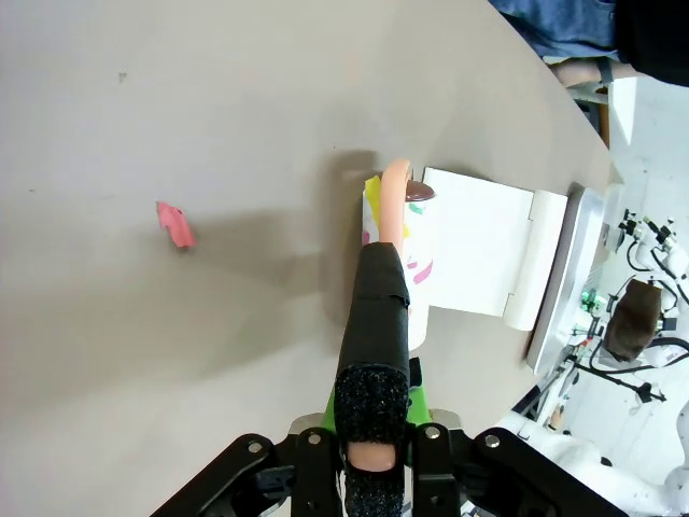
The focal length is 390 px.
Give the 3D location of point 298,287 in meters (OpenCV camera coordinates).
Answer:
(-0.027, 0.013, 0.222)

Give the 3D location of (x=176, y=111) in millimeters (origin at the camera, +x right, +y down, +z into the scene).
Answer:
(-70, -63, 144)

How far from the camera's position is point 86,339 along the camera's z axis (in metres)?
0.143

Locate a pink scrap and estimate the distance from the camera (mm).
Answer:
(174, 224), 160 mm

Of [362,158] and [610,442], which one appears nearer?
[362,158]

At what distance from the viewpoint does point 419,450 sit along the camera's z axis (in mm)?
98

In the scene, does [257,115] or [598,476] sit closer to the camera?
[257,115]

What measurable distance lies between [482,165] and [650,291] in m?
0.531

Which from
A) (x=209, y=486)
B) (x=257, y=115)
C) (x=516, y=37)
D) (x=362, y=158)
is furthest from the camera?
(x=516, y=37)

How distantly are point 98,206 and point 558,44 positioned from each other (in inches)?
24.18

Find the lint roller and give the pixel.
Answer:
(420, 241)

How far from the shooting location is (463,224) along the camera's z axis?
0.910ft

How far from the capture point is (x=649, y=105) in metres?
2.700

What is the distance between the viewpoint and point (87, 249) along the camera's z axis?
135mm

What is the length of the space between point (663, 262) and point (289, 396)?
2.081 meters

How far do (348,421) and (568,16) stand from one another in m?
0.555

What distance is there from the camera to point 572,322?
2.814 ft

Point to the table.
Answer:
(163, 97)

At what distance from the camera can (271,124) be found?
0.584 ft

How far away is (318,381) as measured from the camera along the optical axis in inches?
10.30

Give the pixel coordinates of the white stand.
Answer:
(479, 254)
